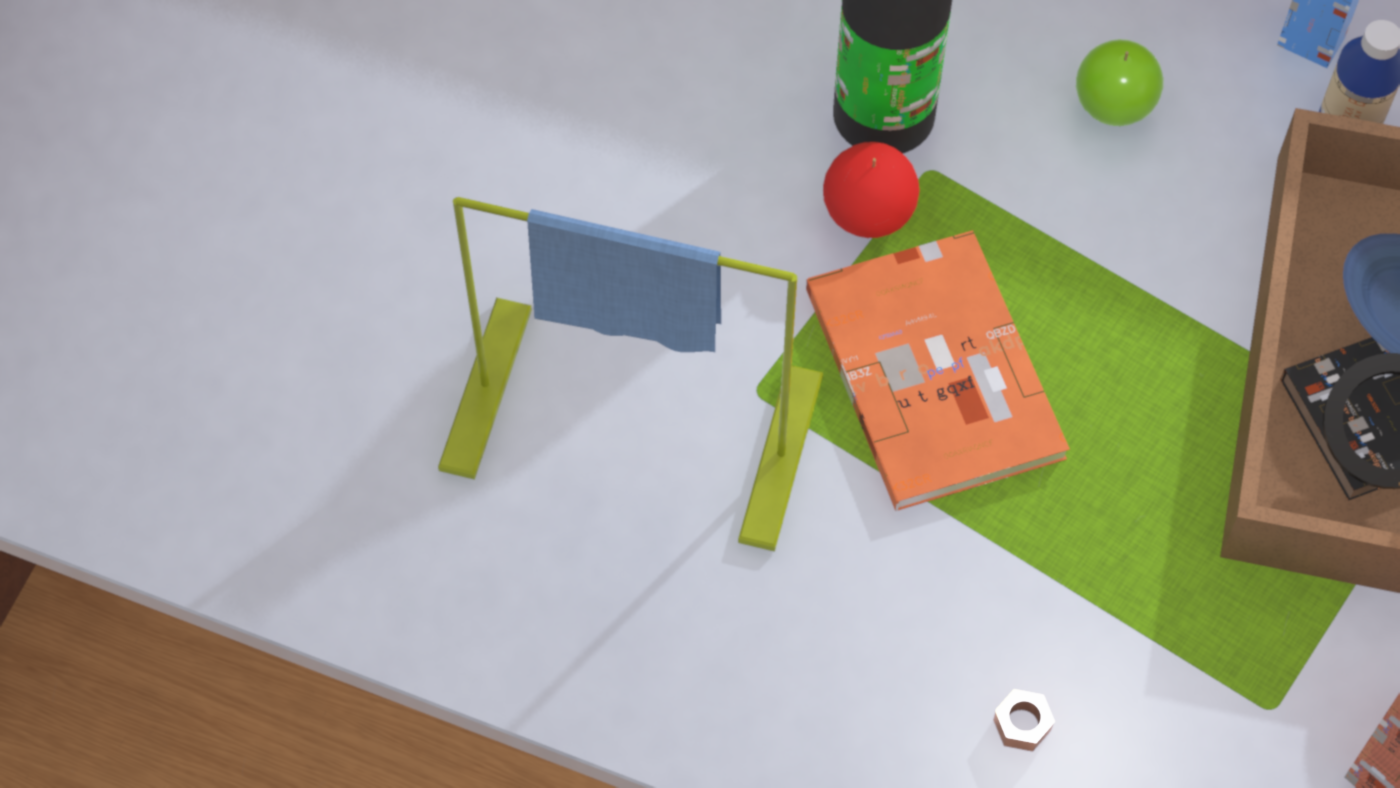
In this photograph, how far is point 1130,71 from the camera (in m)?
2.180

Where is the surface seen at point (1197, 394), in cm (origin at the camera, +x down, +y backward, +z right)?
(0.0, -211.4, 40.2)

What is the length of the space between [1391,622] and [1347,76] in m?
0.456

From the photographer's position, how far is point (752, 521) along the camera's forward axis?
204.8 centimetres

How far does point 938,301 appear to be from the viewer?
2132 millimetres

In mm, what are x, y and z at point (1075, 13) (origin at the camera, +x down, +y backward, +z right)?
(-333, -2289, 328)

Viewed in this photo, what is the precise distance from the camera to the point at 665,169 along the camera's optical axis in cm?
221.3

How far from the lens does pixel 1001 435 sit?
207.6 cm

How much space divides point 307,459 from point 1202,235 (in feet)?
2.498

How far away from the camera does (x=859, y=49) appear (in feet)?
6.894

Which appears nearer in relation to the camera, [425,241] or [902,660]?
[902,660]

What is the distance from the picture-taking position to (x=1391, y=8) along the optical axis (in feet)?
7.518

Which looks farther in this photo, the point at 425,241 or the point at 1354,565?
the point at 425,241

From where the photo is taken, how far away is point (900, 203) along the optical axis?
213.0 centimetres

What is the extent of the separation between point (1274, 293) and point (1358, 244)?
0.094m

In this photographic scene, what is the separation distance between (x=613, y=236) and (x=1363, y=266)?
0.649 m
